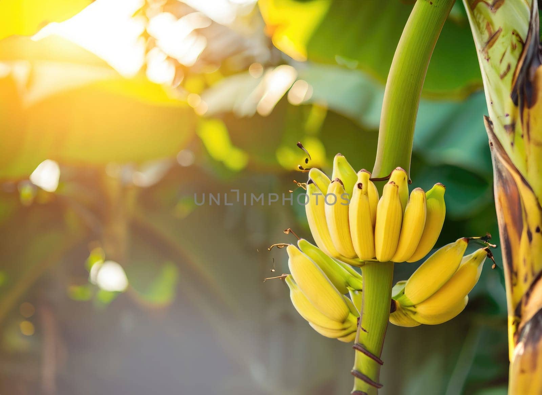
Exceeds 10 inches in width: the banana bunch located at column 372, row 215? Nope.
teleop here, will the yellow banana located at column 361, row 219 fit between the pads at 3 inches open? Yep.
What's the distance from my viewpoint to the banana bunch located at column 372, row 215? About 27.1 inches.
